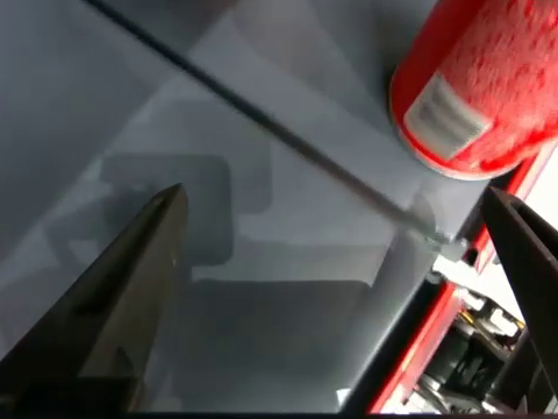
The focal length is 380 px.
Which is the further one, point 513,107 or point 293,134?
point 293,134

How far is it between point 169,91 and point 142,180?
41 mm

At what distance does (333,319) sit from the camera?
14.5cm

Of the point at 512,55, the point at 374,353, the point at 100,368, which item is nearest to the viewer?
the point at 100,368

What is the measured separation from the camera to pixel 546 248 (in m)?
0.092

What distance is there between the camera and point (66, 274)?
0.495 ft

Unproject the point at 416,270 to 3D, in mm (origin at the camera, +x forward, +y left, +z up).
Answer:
(149, -55, -24)

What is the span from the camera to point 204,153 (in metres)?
0.162

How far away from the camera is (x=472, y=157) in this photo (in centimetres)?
13.8

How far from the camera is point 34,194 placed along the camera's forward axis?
158 millimetres

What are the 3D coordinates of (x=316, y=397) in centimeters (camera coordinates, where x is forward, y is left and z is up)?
(13.9, -1.4, -6.9)

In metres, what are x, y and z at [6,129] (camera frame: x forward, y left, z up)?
(0.164, 0.110, 0.032)

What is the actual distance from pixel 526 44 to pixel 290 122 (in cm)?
9.2

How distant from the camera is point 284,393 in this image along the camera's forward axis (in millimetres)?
140

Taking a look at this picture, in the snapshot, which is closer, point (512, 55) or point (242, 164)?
point (512, 55)

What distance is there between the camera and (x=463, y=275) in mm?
152

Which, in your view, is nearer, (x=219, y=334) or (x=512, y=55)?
(x=512, y=55)

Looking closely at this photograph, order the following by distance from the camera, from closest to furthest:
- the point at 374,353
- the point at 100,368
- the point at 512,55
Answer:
the point at 100,368 < the point at 512,55 < the point at 374,353

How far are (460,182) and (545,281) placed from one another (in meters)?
0.074

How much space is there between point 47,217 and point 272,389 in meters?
0.109

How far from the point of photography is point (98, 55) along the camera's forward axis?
0.172 meters

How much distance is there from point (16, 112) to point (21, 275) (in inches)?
2.64

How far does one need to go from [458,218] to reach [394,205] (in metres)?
0.027
